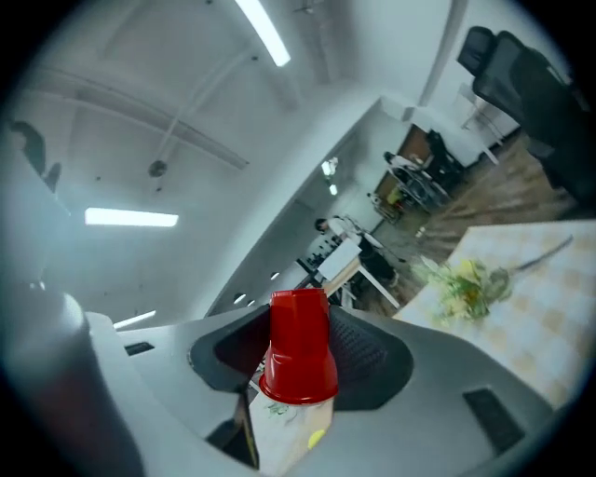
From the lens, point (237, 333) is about 6 cm away.
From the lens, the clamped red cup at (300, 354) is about 8 cm away.
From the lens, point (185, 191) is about 217 cm away.
